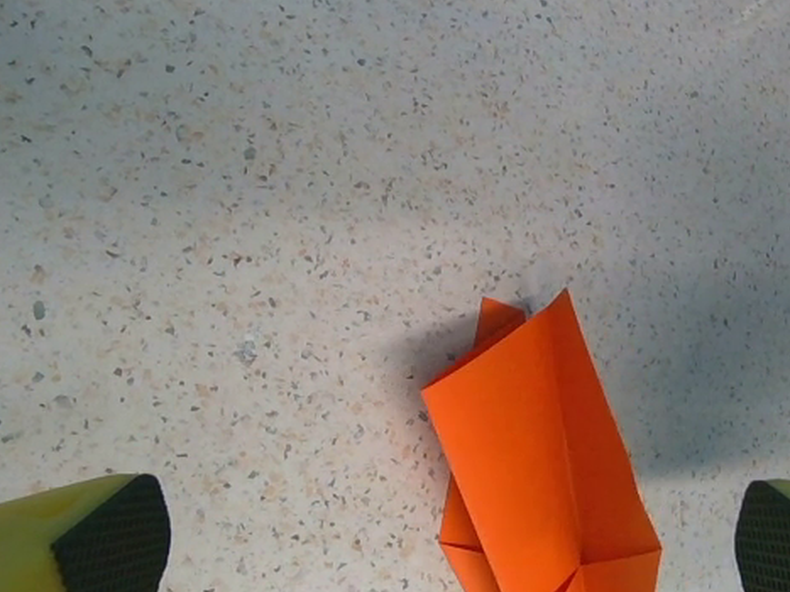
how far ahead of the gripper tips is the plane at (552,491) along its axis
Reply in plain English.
The approach-axis offset between the TCP and the plane at (552,491) is 13.2cm.
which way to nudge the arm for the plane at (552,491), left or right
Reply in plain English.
To grasp the plane at (552,491), the jaws have to slide right.
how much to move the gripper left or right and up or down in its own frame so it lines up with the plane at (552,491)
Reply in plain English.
The alignment correction needed for the plane at (552,491) in the gripper's own frame is 4.2cm right and 13.0cm down.
